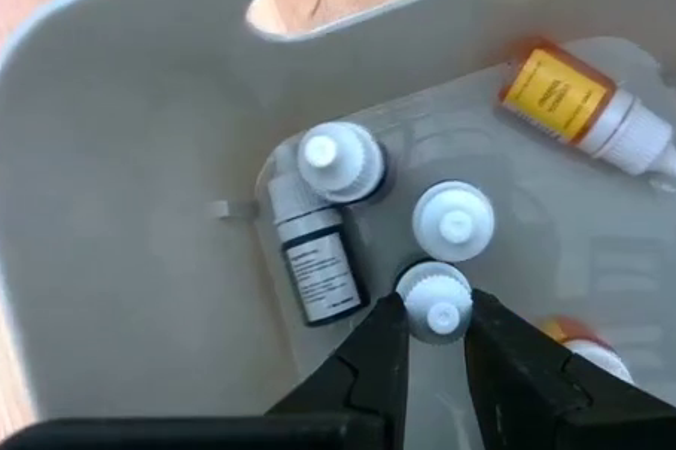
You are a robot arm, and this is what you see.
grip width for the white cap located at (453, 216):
17 mm
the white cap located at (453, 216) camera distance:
97 mm
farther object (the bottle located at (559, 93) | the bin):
the bottle
